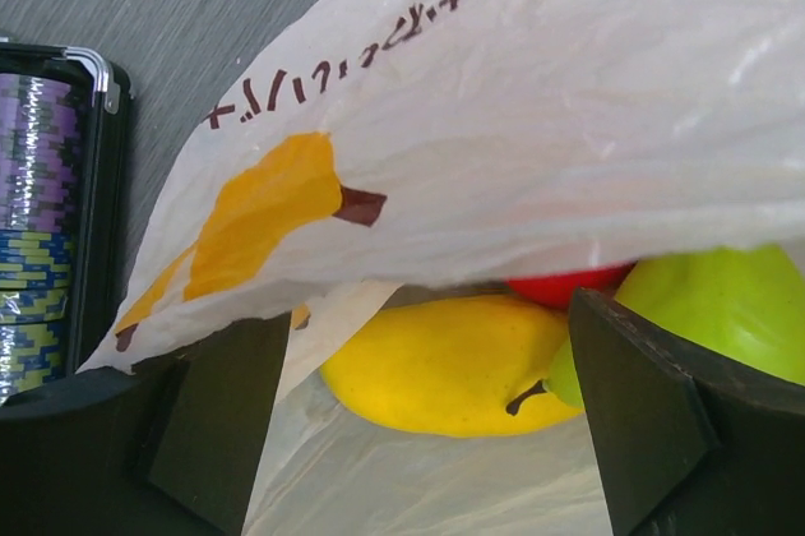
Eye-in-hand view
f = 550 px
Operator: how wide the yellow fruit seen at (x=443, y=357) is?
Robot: 5.5 centimeters
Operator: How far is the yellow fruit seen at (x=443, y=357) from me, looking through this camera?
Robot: 21.5 centimeters
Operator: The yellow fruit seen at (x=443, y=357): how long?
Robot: 9.2 centimeters
